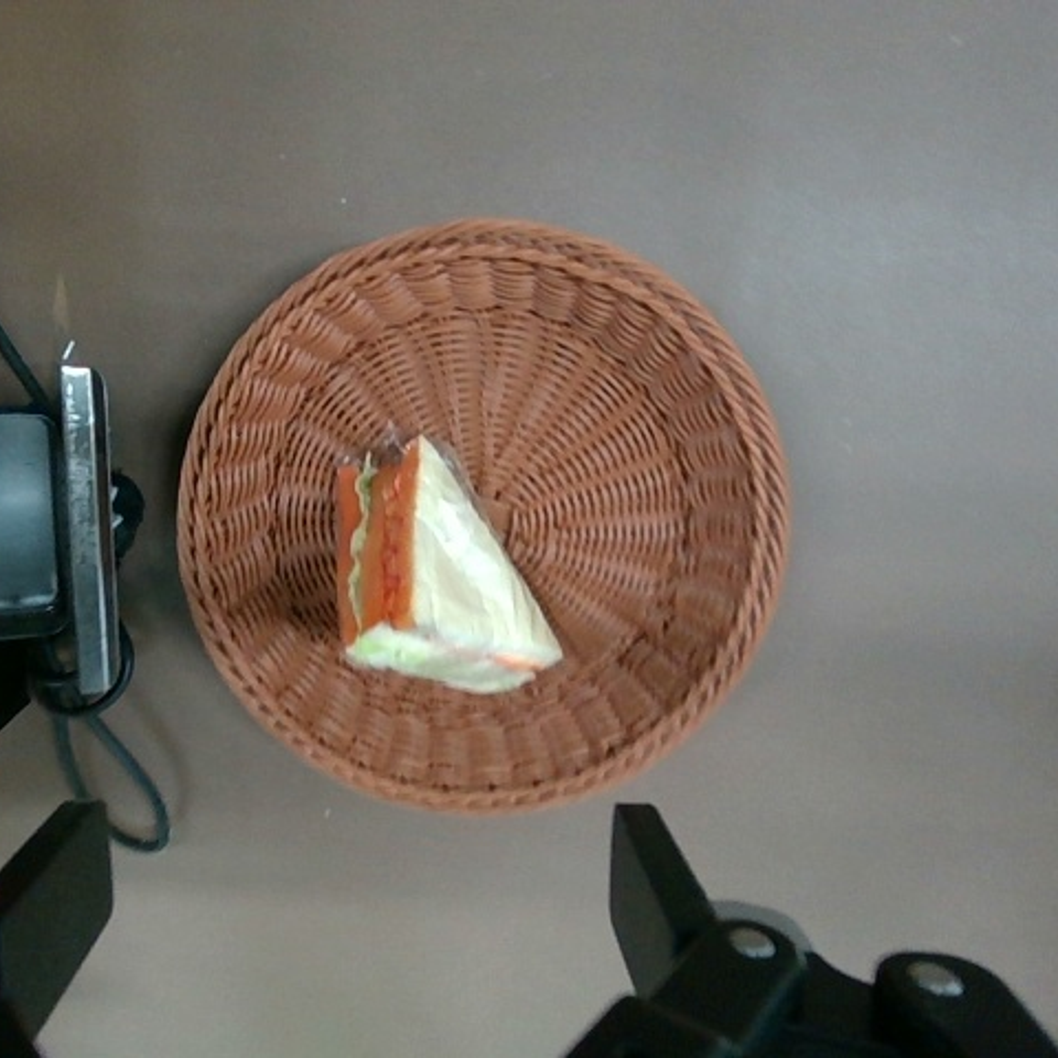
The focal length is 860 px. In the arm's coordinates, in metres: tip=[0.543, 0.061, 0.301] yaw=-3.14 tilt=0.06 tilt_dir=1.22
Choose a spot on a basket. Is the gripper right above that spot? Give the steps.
Basket: at (646, 441)
Where the gripper would land: (408, 564)
Gap right in the picture ≈ 0.118 m
Gap up in the picture ≈ 0.040 m
Picture right, in the arm's axes = (cos(yaw), sin(yaw)) = (cos(-3.14), sin(-3.14)) = (-1.000, -0.002)
Picture up, in the arm's axes = (-sin(yaw), cos(yaw)) = (0.002, -1.000)
Move = gap right × picture right + gap up × picture up = 0.118 × (-1.000, -0.002) + 0.040 × (0.002, -1.000) = (-0.118, -0.040) m
New position = tip + move = (0.543, 0.061) + (-0.118, -0.040) = (0.425, 0.021) m
Distance to move = √((-0.118)² + (-0.040)²) = 0.125 m
Lined up (within 0.02 m)? 0.125 ≥ 0.02, so no
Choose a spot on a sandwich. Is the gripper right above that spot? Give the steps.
Sandwich: at (437, 578)
Where the gripper would land: (408, 564)
Gap right in the picture ≈ 0.012 m
Gap up in the picture ≈ -0.008 m
Picture right, in the arm's axes = (cos(yaw), sin(yaw)) = (cos(-3.14), sin(-3.14)) = (-1.000, -0.002)
Picture up, in the arm's axes = (-sin(yaw), cos(yaw)) = (0.002, -1.000)
Move = gap right × picture right + gap up × picture up = 0.012 × (-1.000, -0.002) + (-0.008) × (0.002, -1.000) = (-0.012, 0.008) m
New position = tip + move = (0.543, 0.061) + (-0.012, 0.008) = (0.531, 0.069) m
Distance to move = √((-0.012)² + 0.008²) = 0.014 m
Lined up (within 0.02 m)? 0.014 < 0.02, so yes
